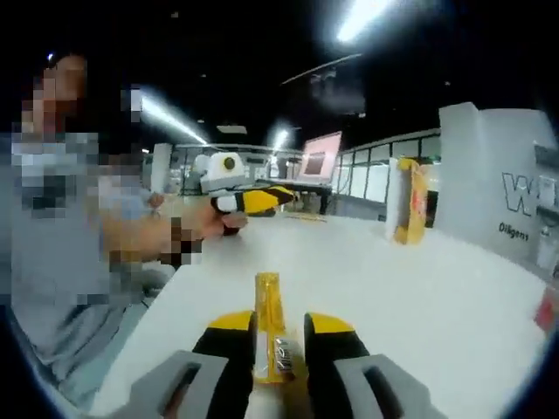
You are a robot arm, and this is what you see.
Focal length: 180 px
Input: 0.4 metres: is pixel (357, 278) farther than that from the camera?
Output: no
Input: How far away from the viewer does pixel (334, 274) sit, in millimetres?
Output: 229 millimetres
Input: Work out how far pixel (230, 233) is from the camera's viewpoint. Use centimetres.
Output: 36.5 centimetres
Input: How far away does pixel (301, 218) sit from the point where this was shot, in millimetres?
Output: 618 millimetres
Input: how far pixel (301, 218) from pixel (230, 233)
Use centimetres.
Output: 30.9 centimetres
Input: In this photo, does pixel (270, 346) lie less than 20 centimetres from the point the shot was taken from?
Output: yes
